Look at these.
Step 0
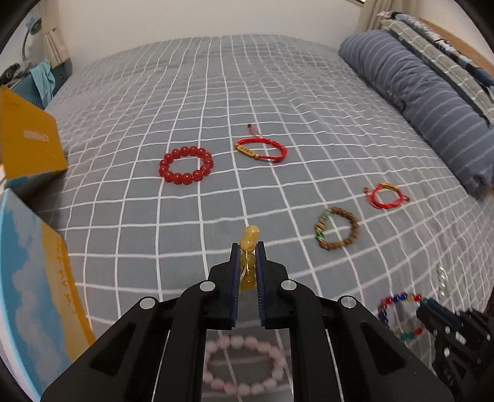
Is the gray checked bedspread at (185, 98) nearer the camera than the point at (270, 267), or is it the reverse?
point at (270, 267)
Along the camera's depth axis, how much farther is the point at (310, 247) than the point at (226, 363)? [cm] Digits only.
6.5
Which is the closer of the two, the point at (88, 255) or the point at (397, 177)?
point at (88, 255)
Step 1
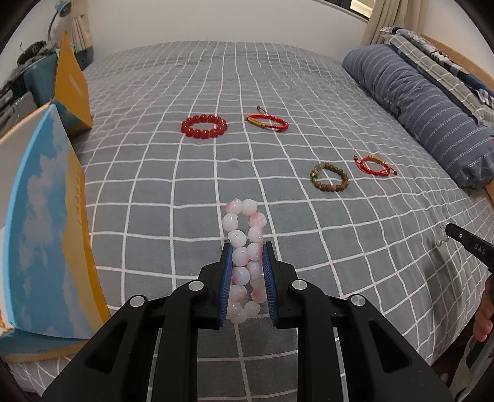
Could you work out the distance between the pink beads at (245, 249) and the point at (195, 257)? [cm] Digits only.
6.6
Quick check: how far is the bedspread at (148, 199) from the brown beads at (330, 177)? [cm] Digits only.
23.3
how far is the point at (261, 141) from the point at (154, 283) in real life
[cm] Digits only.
23.7
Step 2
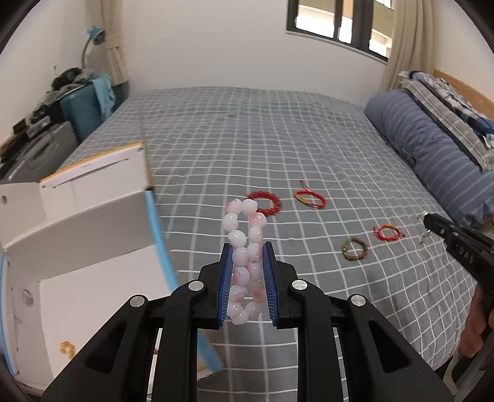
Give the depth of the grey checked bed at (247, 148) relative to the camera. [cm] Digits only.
59.5
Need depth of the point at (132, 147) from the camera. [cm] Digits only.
40.9
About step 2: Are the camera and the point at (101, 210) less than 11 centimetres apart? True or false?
false
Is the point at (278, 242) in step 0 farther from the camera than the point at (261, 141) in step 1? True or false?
false
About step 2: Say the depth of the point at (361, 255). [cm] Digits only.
31.1
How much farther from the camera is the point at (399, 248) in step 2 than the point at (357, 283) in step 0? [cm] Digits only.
15.2
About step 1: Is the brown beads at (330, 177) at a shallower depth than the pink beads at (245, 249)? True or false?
false
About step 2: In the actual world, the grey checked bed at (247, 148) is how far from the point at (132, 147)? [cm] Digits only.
34.4
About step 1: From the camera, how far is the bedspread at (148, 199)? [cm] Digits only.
19.2
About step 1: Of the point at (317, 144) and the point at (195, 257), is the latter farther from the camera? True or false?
false
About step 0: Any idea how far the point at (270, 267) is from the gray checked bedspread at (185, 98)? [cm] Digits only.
43.0
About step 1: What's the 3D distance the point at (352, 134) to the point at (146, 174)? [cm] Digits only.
39.7
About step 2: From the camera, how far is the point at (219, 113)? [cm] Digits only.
79.6
